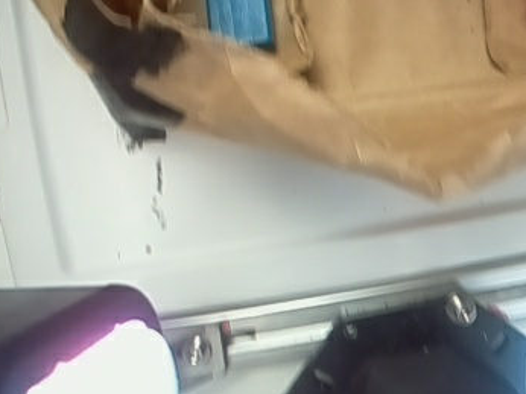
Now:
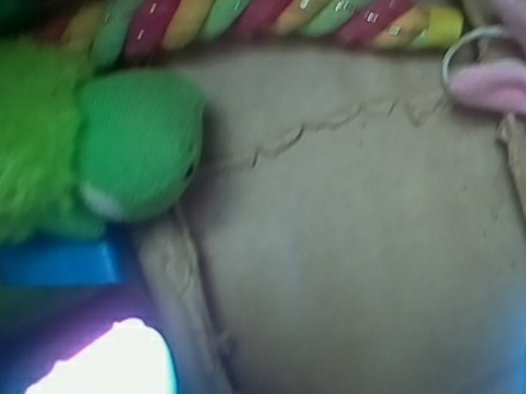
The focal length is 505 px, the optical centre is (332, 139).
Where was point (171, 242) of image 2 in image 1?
out of view
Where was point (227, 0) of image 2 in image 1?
out of view
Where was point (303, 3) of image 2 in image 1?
out of view
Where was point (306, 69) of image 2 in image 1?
out of view
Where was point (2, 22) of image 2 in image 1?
out of view
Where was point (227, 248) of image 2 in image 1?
out of view
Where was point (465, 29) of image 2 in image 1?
out of view
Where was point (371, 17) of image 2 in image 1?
out of view
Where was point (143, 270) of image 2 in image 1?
out of view
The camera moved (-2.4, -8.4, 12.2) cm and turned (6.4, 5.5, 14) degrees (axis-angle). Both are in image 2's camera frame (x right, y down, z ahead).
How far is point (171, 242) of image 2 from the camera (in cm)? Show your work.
Same point in image 1: out of view, so can't triangulate
Depth by eye: about 14.3 cm
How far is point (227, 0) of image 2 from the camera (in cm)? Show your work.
Same point in image 1: out of view, so can't triangulate
Depth by eye: about 13.7 cm
